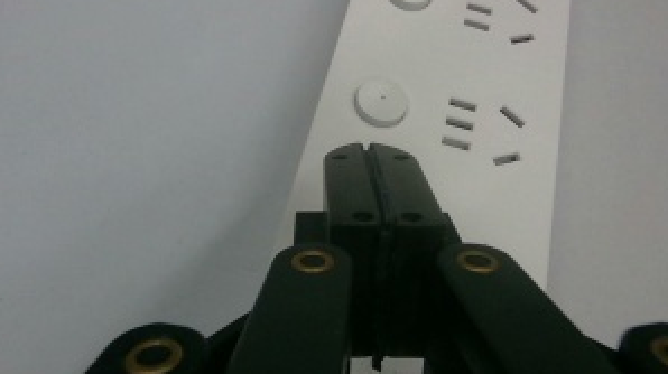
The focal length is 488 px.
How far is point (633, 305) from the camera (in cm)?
15.5
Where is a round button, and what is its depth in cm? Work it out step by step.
Position in the image: (384, 104)
Edge pixels: (355, 102), (406, 102)
Span in pixels = 406 - 355 = 51 px
Real span ~ 1.5 cm
Distance = focal length * real span / span in pixels = 488 * 1.5 / 51 = 14.4 cm
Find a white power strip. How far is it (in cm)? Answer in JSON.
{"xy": [462, 108], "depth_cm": 14.1}
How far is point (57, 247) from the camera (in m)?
0.145
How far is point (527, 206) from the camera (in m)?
0.132
